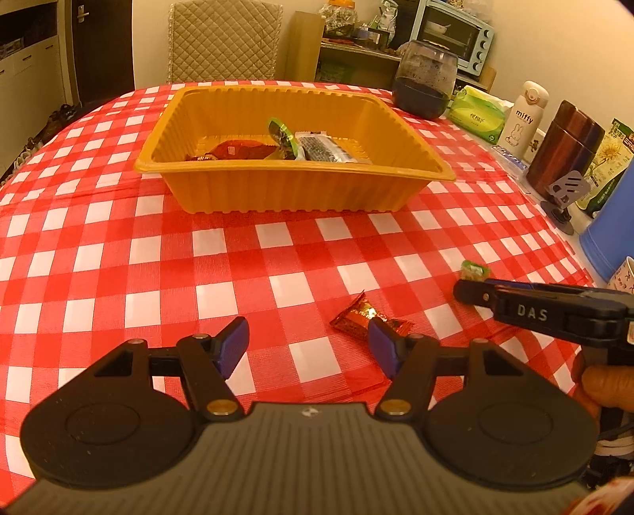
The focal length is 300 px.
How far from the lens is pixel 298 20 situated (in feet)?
3.235

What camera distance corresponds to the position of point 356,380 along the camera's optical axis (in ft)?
0.575

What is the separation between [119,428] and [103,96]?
338.4 cm

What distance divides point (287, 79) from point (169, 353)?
139.0 cm

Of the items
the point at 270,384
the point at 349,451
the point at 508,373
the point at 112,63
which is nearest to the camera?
the point at 349,451

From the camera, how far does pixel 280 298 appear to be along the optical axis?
0.210m

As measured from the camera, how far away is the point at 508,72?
3.142ft

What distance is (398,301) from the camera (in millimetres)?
223

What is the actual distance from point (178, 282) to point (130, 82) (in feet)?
10.075

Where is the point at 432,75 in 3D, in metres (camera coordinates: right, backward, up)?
(0.244, -0.474, 0.346)

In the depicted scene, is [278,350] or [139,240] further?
[139,240]

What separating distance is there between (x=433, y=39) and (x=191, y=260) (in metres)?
1.363

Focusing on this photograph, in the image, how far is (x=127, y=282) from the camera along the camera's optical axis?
194mm

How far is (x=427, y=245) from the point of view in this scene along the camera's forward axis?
0.901ft

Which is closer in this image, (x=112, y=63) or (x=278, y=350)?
(x=278, y=350)

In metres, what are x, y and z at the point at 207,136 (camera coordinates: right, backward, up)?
(-0.133, -0.350, 0.149)

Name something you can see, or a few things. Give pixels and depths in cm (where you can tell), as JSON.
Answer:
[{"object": "dark glass jar", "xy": [426, 85]}, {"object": "phone stand", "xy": [564, 193]}, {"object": "dark bar", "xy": [325, 147], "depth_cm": 31.9}, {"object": "red-wrapped candy", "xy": [358, 316], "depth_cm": 19.1}, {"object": "red pack", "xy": [241, 151], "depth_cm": 27.8}, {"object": "white miffy bottle", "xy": [523, 118], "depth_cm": 43.5}]

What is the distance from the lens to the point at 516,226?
1.094ft
